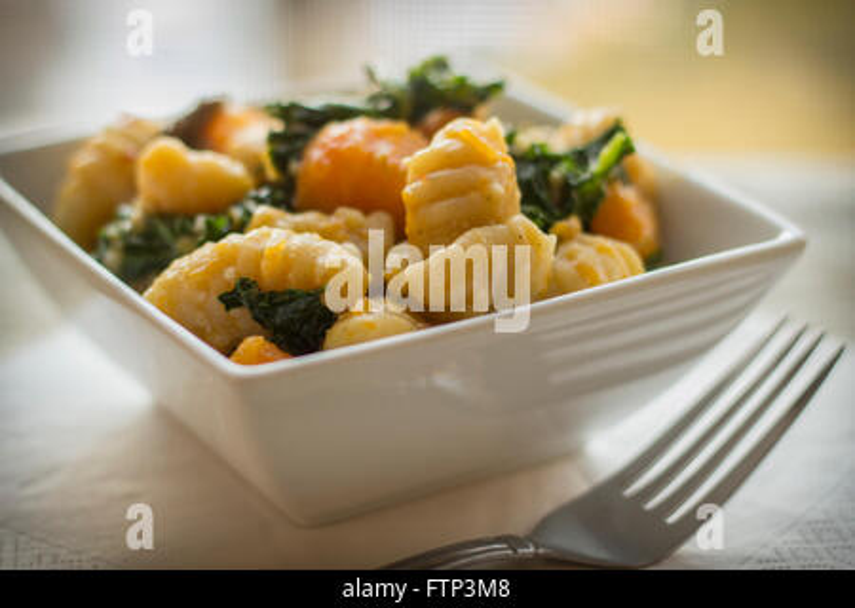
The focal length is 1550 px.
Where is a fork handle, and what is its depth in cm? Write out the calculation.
Location: (470, 553)
Endpoints: (386, 567), (540, 548)
Span in the image = sqrt((540 - 386)^2 + (567 - 548)^2) = 155 px
True span: about 2.7 cm
Distance from the camera = focal length * true span / span in the image = 1550 * 2.7 / 155 = 27.0 cm
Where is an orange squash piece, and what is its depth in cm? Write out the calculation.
Location: (358, 166)
Endpoints: (297, 189), (426, 143)
Span in the image = sqrt((426 - 297)^2 + (189 - 143)^2) = 137 px
True span: about 2.7 cm
Distance from the camera = focal length * true span / span in the image = 1550 * 2.7 / 137 = 30.5 cm
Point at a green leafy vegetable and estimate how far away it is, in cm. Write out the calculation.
Location: (375, 105)
Endpoints: (268, 141), (502, 82)
Span in the image = sqrt((502 - 268)^2 + (141 - 82)^2) = 241 px
True span: about 5.3 cm
Distance from the camera = focal length * true span / span in the image = 1550 * 5.3 / 241 = 34.1 cm
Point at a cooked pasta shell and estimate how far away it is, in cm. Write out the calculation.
Location: (251, 263)
Endpoints: (154, 304), (348, 249)
Span in the image = sqrt((348 - 154)^2 + (304 - 249)^2) = 202 px
True span: about 3.5 cm
Distance from the camera = focal length * true span / span in the image = 1550 * 3.5 / 202 = 26.9 cm
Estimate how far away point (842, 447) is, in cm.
30.5
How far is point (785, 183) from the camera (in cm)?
41.6
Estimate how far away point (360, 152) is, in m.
0.299
